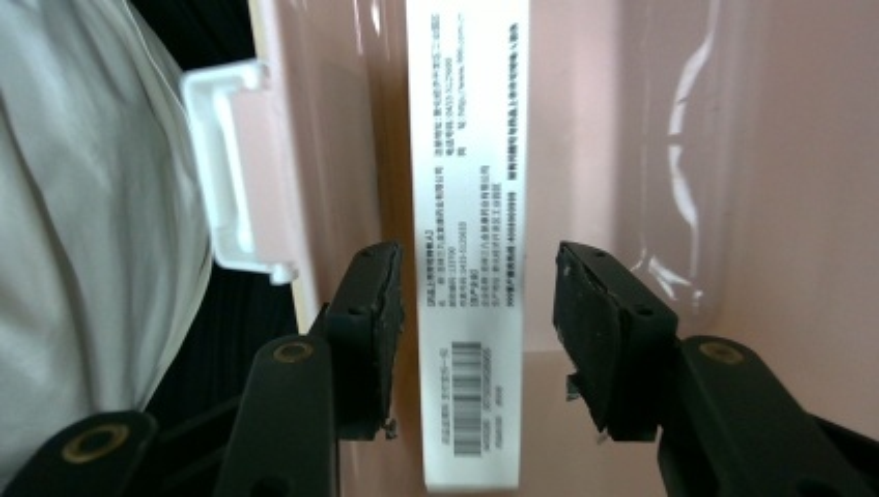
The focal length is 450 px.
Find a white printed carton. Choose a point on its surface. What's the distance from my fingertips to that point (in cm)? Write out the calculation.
Where the fingertips would meet: pixel (474, 282), depth ≈ 11.2 cm
White printed carton: pixel (469, 257), depth ≈ 11.3 cm
Forward = object depth − fingertip depth = 11.3 − 11.2 = 0.1 cm
Right of the fingertips ≈ -0.1 cm
Down from the fingertips ≈ -0.6 cm
Distance = √(forward² + right² + down²) = √(0.1² + (-0.1)² + (-0.6)²) = 0.6 cm
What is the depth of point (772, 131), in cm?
18.9
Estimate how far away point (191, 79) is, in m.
0.100
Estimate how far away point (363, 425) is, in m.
0.078
